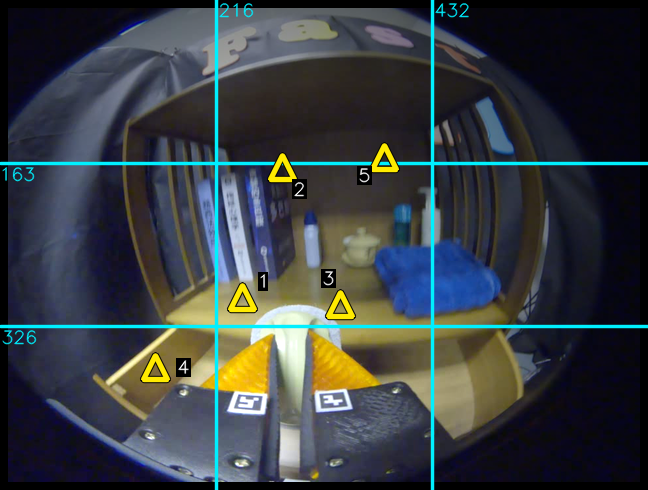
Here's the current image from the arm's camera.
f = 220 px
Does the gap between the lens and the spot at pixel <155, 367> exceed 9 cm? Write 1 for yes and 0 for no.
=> 1
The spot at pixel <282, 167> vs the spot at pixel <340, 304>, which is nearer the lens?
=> spot at pixel <340, 304>
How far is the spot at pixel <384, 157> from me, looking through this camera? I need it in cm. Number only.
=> 46.8
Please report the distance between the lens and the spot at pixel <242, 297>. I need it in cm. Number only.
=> 34.4
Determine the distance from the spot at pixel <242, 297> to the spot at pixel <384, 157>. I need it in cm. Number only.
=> 46.8
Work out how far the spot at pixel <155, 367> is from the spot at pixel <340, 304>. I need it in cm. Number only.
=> 30.6
